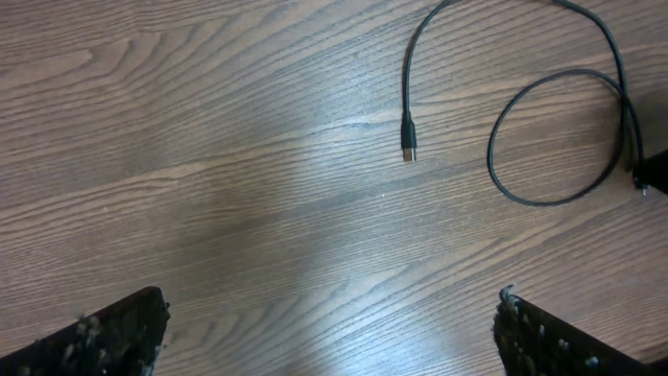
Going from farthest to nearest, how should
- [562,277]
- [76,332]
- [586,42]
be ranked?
1. [562,277]
2. [586,42]
3. [76,332]

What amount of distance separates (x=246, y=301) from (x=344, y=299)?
10.2 centimetres

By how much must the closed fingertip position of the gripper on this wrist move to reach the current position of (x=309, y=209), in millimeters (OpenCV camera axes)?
(-26, -12, 250)

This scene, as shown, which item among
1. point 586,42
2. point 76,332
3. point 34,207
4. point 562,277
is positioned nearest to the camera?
point 76,332

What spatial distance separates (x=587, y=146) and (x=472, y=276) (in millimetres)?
189

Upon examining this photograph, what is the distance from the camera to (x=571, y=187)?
370 mm

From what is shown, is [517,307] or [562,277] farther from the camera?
[562,277]

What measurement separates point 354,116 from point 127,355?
0.954ft

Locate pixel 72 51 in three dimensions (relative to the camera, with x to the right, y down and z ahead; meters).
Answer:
(-0.243, -0.126, 0.310)

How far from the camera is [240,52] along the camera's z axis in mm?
324

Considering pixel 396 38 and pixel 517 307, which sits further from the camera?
pixel 396 38

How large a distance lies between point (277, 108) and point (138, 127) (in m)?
0.13

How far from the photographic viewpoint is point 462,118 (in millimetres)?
350

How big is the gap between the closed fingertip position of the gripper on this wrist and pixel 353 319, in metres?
0.29

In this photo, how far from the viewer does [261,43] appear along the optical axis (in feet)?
1.06

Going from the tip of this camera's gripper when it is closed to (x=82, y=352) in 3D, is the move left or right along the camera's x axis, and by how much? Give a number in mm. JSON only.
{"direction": "left", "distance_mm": 48}

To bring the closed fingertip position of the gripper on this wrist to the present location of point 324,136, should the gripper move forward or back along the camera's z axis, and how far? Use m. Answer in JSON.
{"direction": "forward", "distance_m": 0.244}

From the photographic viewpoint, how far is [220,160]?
0.33 m

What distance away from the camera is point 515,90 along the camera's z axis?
0.35 m

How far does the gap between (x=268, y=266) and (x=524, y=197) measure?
283 millimetres

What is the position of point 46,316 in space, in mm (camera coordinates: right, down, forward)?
(-287, 127, 332)

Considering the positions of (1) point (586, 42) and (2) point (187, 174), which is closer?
(2) point (187, 174)

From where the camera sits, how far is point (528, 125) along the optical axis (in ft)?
1.17

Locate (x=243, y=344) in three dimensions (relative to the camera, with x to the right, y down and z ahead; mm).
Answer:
(-97, 163, 354)

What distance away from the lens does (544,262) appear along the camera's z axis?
1.236 feet

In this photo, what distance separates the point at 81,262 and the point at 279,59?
27.8 cm

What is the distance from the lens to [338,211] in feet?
1.14
